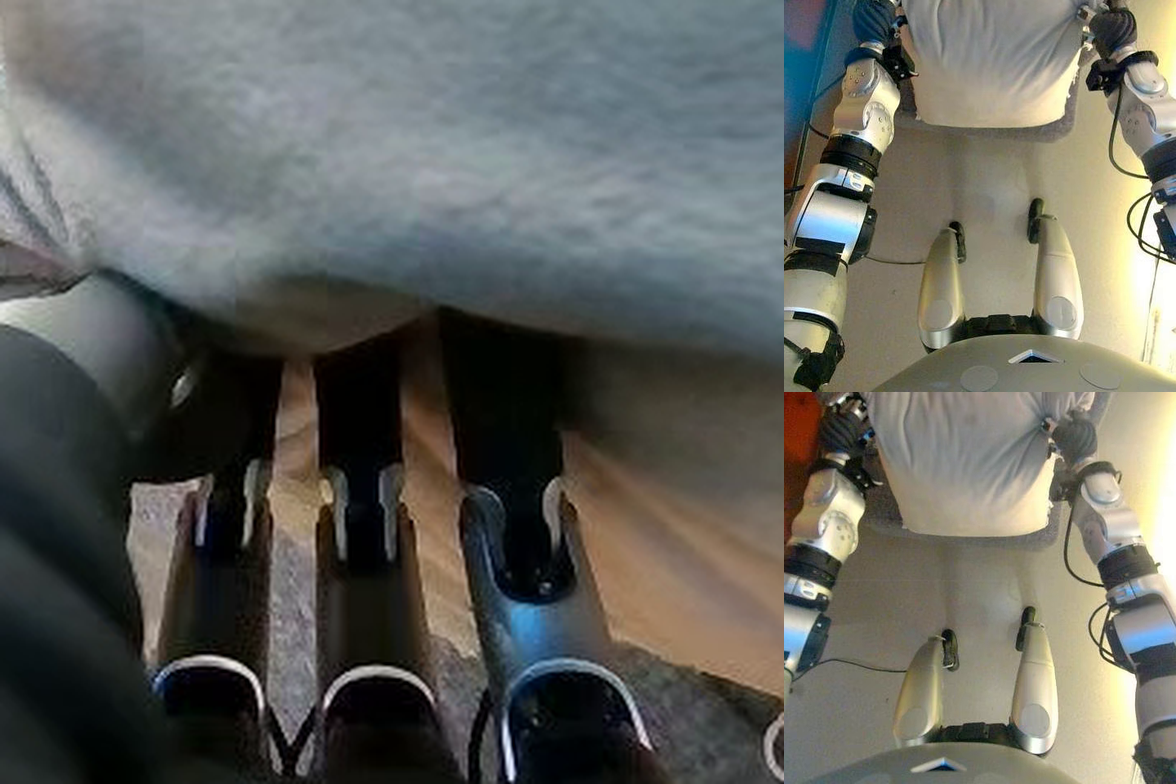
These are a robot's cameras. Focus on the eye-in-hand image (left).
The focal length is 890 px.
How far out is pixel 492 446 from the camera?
11.4cm

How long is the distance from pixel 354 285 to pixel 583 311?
2.5 cm

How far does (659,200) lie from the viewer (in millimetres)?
95

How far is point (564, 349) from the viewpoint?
0.387 ft

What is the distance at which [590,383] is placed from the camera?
0.119 meters

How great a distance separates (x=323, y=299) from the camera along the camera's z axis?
0.108 meters

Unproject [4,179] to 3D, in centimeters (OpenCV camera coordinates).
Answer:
(-5.1, -2.8, 11.1)

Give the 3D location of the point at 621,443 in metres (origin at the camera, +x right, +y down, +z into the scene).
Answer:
(0.029, 0.006, 0.122)

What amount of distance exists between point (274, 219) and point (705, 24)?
0.047 m

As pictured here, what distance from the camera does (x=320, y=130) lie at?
0.328 ft

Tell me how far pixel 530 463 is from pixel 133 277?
0.175 feet

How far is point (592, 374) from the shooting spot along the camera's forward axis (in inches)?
4.63

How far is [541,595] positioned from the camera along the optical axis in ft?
0.354

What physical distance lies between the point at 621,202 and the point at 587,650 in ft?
0.158

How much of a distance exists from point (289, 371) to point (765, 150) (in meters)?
0.063

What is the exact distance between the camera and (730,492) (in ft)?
0.392

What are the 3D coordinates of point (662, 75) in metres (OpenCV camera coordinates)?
(0.026, -0.032, 0.093)

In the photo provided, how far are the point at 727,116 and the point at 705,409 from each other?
34 millimetres
